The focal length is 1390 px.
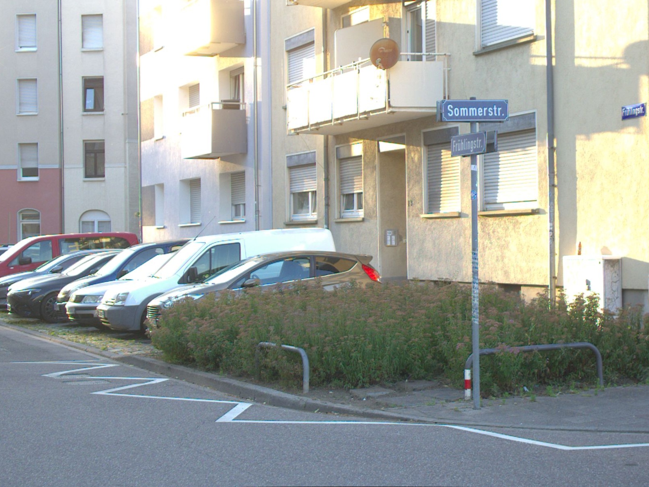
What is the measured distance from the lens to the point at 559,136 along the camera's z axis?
73.3 ft

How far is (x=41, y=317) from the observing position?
100ft

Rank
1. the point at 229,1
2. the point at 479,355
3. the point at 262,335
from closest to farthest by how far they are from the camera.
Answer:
the point at 479,355, the point at 262,335, the point at 229,1

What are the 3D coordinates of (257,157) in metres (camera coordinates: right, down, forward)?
(-1.73, -2.22, 36.08)

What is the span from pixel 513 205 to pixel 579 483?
1544 cm

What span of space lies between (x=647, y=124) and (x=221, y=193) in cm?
2039

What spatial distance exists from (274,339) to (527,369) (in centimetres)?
325

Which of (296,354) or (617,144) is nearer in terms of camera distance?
(296,354)

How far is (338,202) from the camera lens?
102 ft

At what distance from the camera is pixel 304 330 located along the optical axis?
1520 centimetres

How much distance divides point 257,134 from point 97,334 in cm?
1184

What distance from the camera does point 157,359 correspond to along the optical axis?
18947mm

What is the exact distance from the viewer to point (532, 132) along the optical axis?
76.7 feet

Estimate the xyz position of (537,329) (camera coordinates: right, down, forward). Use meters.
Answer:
(2.34, 0.94, 15.25)

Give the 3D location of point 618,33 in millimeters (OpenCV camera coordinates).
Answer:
(4396, -3117, 20733)

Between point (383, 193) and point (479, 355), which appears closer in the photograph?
point (479, 355)

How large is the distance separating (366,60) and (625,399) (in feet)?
51.1

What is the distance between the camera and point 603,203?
69.4 feet

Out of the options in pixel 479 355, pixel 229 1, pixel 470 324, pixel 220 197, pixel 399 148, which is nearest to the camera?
pixel 479 355

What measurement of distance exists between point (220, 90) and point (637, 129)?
20321 mm

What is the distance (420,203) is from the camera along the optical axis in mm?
27252

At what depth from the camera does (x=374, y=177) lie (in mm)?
29558
